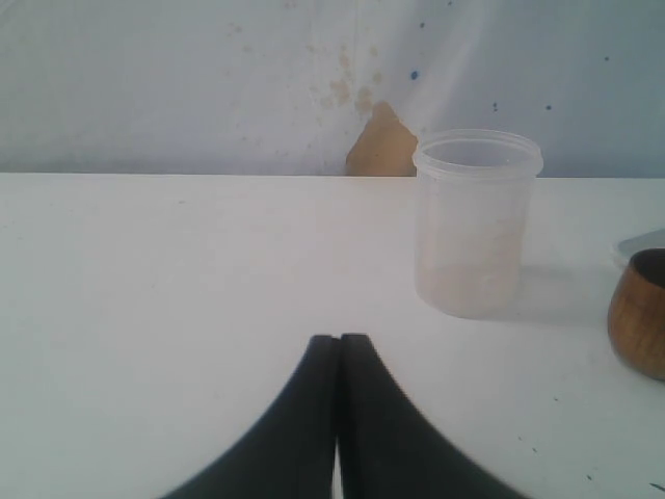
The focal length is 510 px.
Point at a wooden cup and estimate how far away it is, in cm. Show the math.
Location: (636, 321)
Edge pixels: (636, 254), (636, 369)
Apparent size = 369 - 254 = 115 px
Real size ~ 8.4 cm
Depth = focal length * real size / apparent size = 510 * 8.4 / 115 = 37.3 cm
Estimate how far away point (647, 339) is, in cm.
36.1
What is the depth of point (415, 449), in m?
0.071
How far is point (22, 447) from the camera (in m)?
0.337
